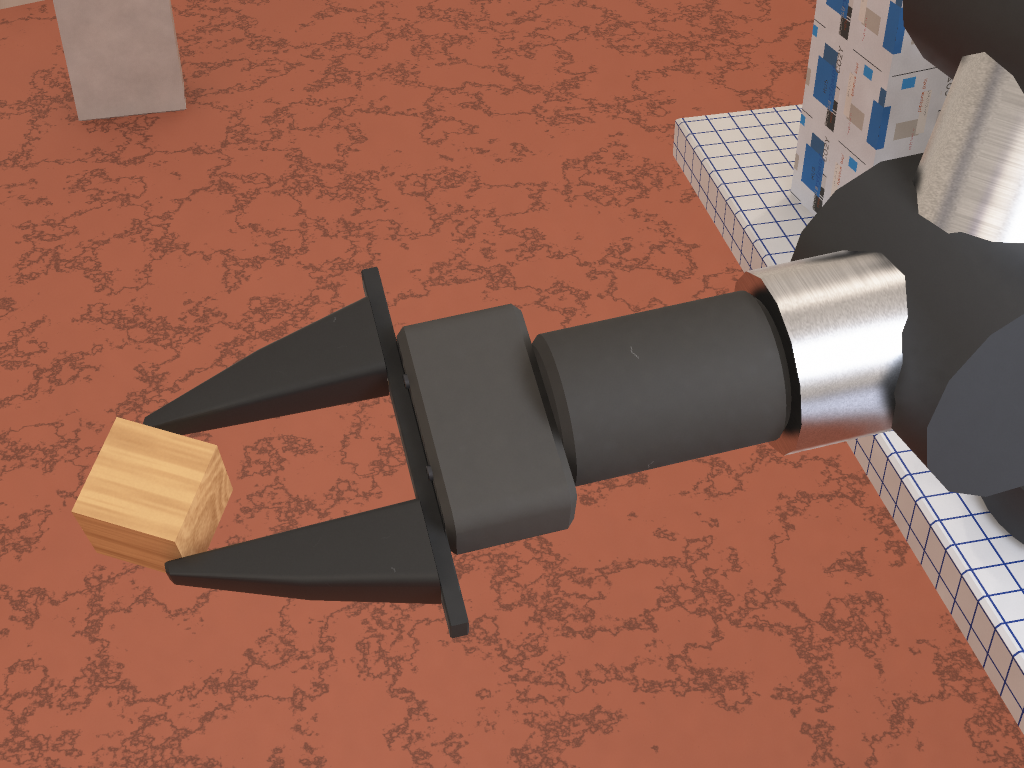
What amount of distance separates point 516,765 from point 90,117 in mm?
1634

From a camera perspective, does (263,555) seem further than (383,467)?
No

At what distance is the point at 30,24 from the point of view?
301.2 centimetres

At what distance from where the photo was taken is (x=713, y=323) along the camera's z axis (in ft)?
1.55

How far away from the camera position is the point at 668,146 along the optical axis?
2614mm

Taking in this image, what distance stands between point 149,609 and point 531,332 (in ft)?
2.38

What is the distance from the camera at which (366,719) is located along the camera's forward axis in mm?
1630

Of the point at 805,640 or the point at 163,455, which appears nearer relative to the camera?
the point at 163,455

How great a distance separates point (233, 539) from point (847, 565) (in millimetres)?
775

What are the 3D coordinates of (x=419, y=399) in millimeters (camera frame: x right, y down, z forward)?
(-30, 5, 470)

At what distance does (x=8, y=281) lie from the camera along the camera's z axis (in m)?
2.29

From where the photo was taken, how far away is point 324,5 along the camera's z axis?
307.8cm

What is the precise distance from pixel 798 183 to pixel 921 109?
10.6 cm

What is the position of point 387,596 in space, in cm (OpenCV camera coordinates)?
(-3.9, 6.6, 45.4)

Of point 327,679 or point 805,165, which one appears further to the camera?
point 327,679

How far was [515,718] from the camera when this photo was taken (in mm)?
1630

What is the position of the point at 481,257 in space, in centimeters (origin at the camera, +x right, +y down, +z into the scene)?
(-4.9, -20.4, 234.2)

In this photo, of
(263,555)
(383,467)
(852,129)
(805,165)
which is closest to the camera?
(263,555)

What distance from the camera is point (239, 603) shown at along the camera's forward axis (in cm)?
176.5

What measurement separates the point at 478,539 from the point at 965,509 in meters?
0.30

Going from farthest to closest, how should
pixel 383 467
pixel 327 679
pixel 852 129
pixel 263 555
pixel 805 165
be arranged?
pixel 383 467 > pixel 327 679 > pixel 805 165 > pixel 852 129 > pixel 263 555

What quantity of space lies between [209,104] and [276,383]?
2.38 metres

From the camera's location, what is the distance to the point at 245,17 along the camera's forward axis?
303.4cm
